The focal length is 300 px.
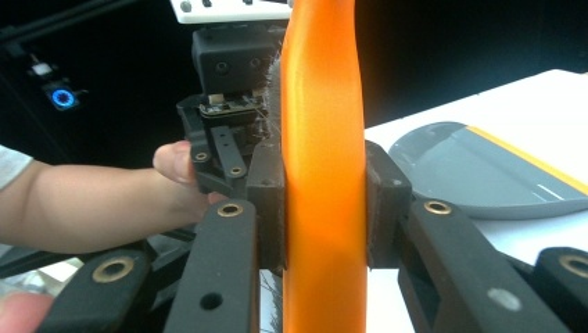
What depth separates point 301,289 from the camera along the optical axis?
8.1 cm

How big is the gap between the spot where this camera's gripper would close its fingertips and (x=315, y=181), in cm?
3.6

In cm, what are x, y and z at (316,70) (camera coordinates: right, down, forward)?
(0.6, -2.4, 7.7)

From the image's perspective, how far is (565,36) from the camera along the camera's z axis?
1073mm

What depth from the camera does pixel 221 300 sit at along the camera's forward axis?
0.160 ft

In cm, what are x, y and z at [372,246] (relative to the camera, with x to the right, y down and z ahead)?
(2.1, 2.1, 8.0)

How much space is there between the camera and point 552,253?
0.060 meters

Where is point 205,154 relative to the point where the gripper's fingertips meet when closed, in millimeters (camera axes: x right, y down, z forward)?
(-52, -12, 35)

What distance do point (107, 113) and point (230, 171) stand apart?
3.216 feet

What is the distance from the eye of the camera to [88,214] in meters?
0.289

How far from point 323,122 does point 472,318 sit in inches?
1.94

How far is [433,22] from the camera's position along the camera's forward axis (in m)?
1.010

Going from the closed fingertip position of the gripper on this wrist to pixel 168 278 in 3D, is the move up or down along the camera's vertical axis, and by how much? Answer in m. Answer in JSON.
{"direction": "down", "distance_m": 0.019}

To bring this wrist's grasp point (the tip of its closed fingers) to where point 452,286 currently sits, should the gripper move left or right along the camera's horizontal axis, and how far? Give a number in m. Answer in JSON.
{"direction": "right", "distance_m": 0.019}

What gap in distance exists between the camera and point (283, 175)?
80 mm

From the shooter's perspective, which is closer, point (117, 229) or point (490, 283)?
point (490, 283)

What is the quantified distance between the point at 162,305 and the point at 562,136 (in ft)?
1.407

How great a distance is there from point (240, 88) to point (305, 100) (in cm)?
11.6

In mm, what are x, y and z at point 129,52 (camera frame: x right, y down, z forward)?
(-476, -332, 871)

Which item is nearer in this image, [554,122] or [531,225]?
[531,225]

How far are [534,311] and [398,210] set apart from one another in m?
0.035

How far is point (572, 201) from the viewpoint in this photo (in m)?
0.238

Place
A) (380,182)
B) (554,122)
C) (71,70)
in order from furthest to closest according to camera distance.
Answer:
(71,70) → (554,122) → (380,182)

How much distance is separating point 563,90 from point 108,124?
1.094m

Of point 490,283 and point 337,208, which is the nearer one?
point 490,283

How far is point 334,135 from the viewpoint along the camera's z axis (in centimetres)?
7.5

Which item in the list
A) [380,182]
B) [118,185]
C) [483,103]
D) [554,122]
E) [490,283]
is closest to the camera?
[490,283]
